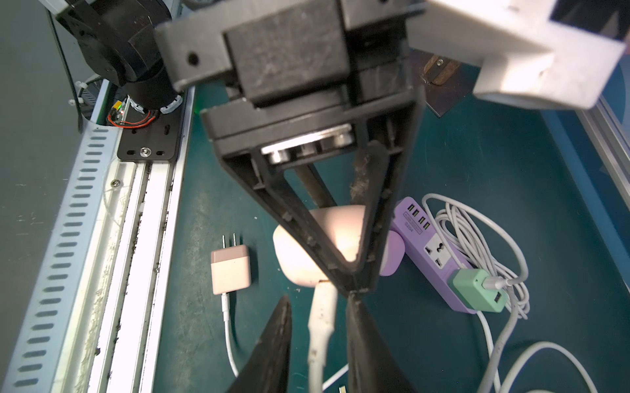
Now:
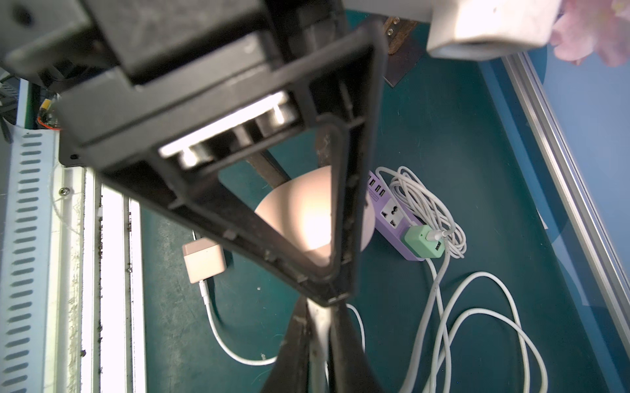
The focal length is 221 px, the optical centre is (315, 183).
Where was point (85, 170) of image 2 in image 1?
[136, 166]
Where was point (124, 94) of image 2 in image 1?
moved
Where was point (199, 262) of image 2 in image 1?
[225, 272]
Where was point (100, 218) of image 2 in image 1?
[141, 213]
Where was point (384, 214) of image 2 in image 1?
[428, 250]
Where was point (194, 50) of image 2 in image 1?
moved
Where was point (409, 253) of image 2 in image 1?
[456, 301]
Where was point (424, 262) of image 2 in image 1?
[475, 317]
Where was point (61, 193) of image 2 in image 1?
[112, 184]
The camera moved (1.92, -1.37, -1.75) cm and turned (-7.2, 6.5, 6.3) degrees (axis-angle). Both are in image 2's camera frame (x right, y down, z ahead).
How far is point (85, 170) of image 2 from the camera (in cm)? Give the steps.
Match in image 1: (136, 166)
Lens distortion: small
Without the rotation = (136, 166) rotated by (7.2, -6.5, -6.3) degrees = (85, 158)
Shift in y = 158 - 170 = -12 px
Pixels from centre = 158 - 183 = -25 px
Depth = (focal length * move down - pixels from centre * move ahead) / shift = (221 * (-1.37) - (-25) * (-1.75)) / (-12) = (-302.77 - 43.75) / (-12) = -346.52 / (-12) = 28.9 cm
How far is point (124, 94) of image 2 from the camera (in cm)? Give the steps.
Match in image 1: it moved, so can't triangulate
Depth by eye: about 4.6 cm
